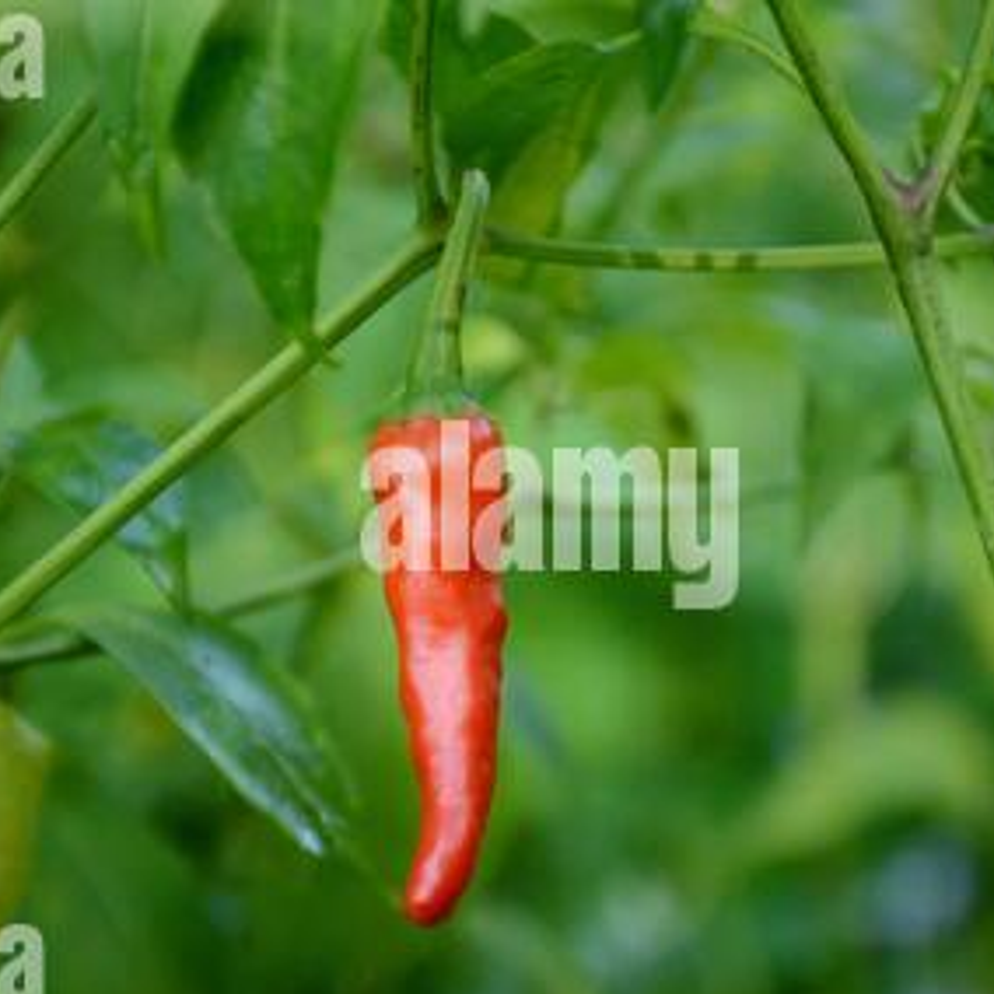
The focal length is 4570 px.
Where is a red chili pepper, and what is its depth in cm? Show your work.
Position in the image: (446, 642)
Opposite edges: (439, 418), (449, 911)
Apparent size = sqrt((449 - 439)^2 + (911 - 418)^2) = 493 px
True size ≈ 5.3 cm
Depth = focal length * true size / apparent size = 4570 * 5.3 / 493 = 49.1 cm
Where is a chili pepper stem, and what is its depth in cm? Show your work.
Position in the image: (449, 306)
Opposite edges: (425, 411), (477, 173)
Apparent size = sqrt((477 - 425)^2 + (411 - 173)^2) = 244 px
True size ≈ 2.6 cm
Depth = focal length * true size / apparent size = 4570 * 2.6 / 244 = 48.7 cm
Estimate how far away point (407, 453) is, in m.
0.49
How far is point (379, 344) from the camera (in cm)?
68.2
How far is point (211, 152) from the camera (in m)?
0.47
